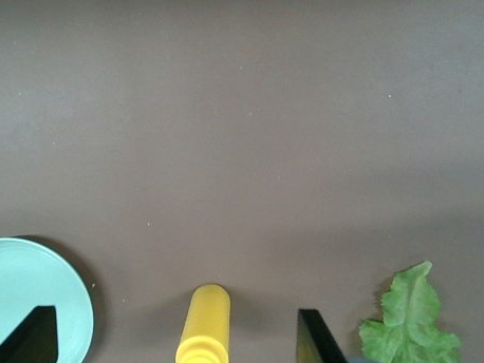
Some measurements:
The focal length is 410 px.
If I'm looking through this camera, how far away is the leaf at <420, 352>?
The camera is 47.8 cm from the leaf at <420, 352>.
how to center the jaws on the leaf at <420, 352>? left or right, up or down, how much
Translate 26.4 cm right and 19.2 cm down.
